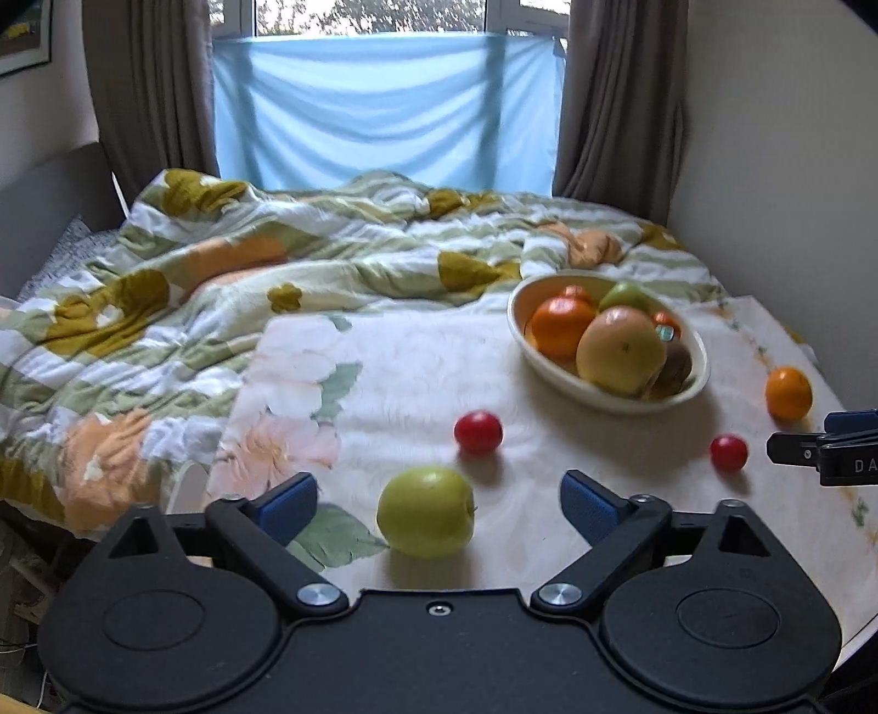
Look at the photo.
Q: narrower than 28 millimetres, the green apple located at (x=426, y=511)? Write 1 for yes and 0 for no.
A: 0
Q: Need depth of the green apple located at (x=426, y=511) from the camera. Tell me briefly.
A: Looks like 194 millimetres.
